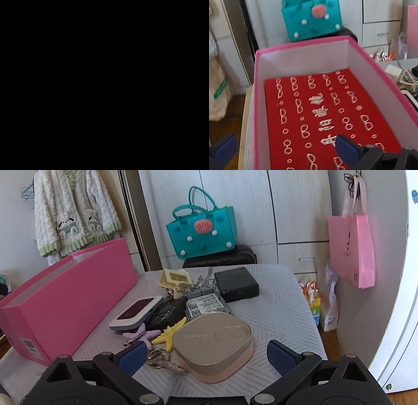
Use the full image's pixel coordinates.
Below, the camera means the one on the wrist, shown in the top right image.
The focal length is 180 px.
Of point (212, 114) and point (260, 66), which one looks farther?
point (212, 114)

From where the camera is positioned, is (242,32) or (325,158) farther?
(242,32)

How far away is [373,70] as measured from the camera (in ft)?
1.033

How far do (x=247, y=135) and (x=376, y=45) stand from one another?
1222 mm

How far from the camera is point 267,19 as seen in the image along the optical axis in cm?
99.8

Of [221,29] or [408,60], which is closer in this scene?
[408,60]

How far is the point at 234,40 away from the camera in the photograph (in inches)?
44.45

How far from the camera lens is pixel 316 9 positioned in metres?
0.827

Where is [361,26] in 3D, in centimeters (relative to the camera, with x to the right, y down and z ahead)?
(34.2, -40.6, 116.9)

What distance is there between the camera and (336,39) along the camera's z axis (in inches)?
15.00

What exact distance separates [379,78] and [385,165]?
241mm

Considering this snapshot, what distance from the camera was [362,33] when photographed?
3.951 ft

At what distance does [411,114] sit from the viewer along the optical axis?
219mm

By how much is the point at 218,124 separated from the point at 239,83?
0.372 m

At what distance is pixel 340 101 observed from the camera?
354mm

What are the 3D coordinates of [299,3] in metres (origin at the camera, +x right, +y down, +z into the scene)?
(-0.055, -0.398, 0.813)

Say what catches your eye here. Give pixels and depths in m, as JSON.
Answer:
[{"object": "pink box", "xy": [399, 95], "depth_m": 0.245}, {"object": "red patterned sheet", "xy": [329, 123], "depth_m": 0.316}]

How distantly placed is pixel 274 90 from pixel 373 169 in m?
0.326
